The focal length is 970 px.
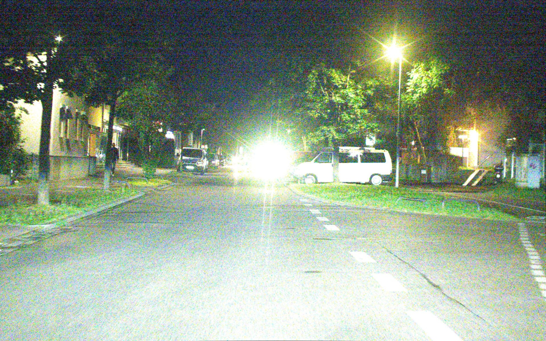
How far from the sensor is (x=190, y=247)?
15.8 meters

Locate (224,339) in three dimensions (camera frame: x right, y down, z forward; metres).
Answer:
(-0.38, 1.41, 8.00)

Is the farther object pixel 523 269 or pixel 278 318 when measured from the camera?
pixel 523 269

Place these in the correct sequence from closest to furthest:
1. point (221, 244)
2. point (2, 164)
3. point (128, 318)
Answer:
point (128, 318) < point (221, 244) < point (2, 164)

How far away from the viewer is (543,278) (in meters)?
12.4

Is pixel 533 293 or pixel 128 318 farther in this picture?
pixel 533 293

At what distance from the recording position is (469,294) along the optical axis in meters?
10.8

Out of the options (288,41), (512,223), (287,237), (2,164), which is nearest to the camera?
(287,237)

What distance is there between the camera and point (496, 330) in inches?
337

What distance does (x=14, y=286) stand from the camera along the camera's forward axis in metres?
10.9

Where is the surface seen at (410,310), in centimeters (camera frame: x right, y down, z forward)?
(140, 143, 980)

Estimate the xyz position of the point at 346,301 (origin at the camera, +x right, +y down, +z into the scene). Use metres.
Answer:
(0.79, 1.40, 10.22)

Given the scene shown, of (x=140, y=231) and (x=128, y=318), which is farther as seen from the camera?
(x=140, y=231)

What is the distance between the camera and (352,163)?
4874 centimetres

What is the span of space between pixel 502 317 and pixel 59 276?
213 inches

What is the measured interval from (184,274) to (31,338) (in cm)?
445

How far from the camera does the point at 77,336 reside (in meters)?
8.07

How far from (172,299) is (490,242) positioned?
28.9 ft

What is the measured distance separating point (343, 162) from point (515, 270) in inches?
1336

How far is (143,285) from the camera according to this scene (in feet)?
37.0

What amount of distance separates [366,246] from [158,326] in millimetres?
8297

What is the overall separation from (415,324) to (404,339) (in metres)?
0.68

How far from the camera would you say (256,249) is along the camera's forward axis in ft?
50.9
